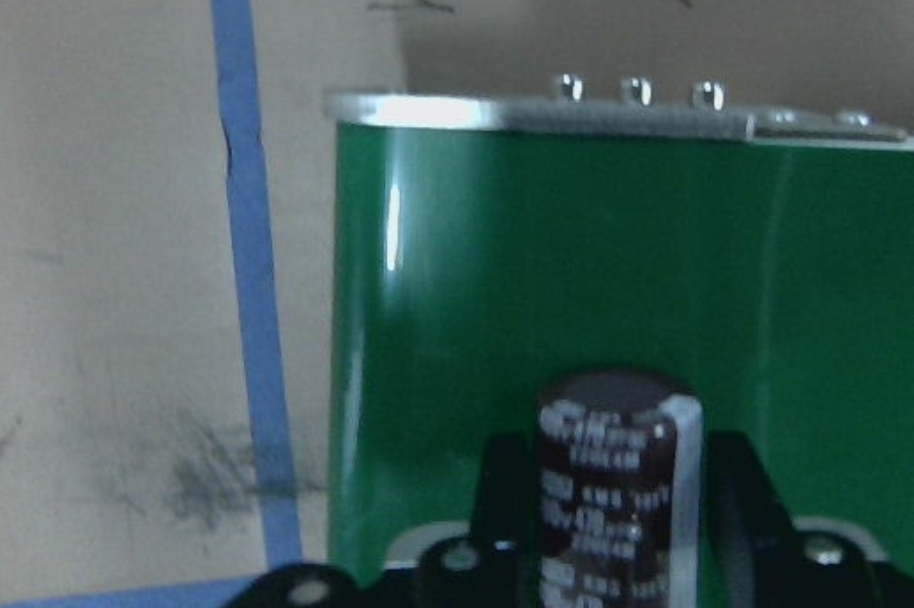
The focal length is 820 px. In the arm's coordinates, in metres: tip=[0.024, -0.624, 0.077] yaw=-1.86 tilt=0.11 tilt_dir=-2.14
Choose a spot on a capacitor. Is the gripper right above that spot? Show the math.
Capacitor: pixel (619, 430)
Where the gripper would land: (614, 483)
Offset right in the picture ~ -0.003 m
Offset up in the picture ~ 0.022 m
Picture right, in the arm's axes = (cos(yaw), sin(yaw)) = (cos(-1.86), sin(-1.86)) = (-0.285, -0.958)
Picture up, in the arm's axes = (-sin(yaw), cos(yaw)) = (0.958, -0.285)
Move = offset right * picture right + offset up * picture up = -0.003 * (-0.285, -0.958) + 0.022 * (0.958, -0.285) = (0.022, -0.003) m
New position = tip + move = (0.024, -0.624) + (0.022, -0.003) = (0.046, -0.627) m
Distance to move = sqrt(0.022**2 + (-0.003)**2) = 0.022 m
Lined up (within 0.02 m)? 0.022 >= 0.02, so no
